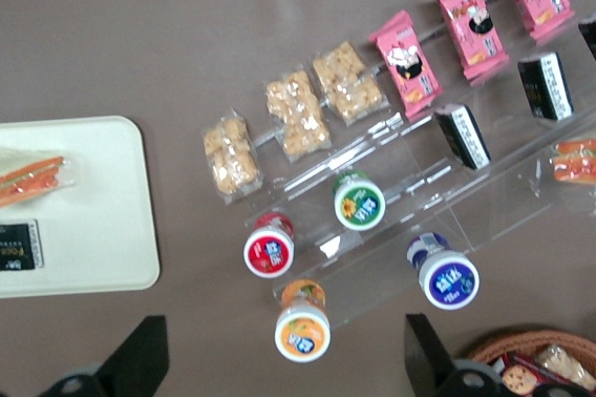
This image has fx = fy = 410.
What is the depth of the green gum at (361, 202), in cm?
45.0
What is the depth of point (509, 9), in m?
0.557
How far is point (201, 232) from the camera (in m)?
0.619
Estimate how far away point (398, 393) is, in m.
0.668
